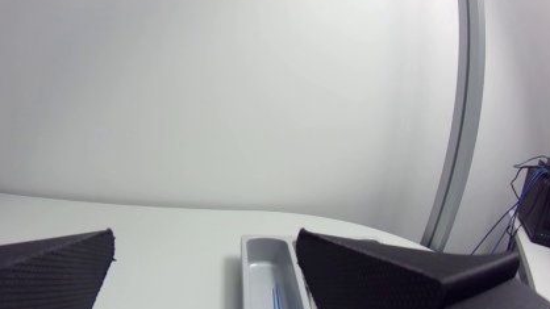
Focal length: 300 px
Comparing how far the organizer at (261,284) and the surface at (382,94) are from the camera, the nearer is the organizer at (261,284).
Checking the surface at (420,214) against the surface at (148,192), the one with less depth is the surface at (148,192).
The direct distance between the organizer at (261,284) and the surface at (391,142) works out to 572 mm.
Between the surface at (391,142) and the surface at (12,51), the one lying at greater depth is the surface at (391,142).
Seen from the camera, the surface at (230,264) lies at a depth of 531 mm.
